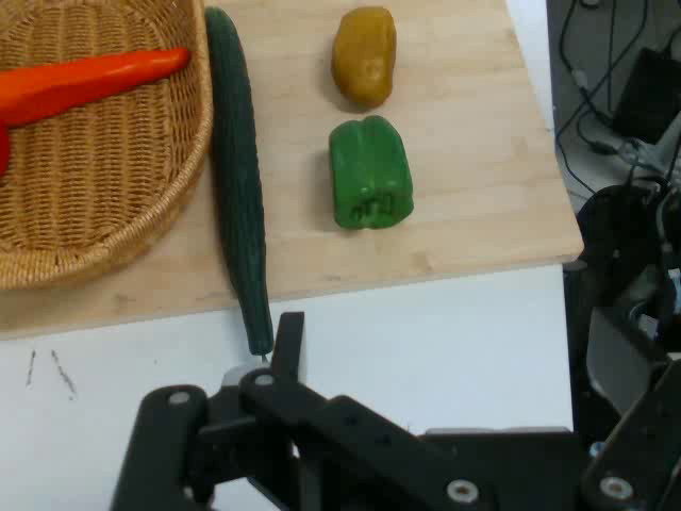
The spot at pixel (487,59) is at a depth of 0.591 meters.
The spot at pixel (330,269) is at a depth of 0.495 meters.
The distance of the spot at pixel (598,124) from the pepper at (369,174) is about 0.843 meters.
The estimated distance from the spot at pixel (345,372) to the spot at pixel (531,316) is 0.148 meters.
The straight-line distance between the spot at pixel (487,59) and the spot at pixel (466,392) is 0.309 meters.
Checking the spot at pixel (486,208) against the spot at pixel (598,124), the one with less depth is the spot at pixel (486,208).
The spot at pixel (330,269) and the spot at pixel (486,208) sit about 0.138 meters from each other.
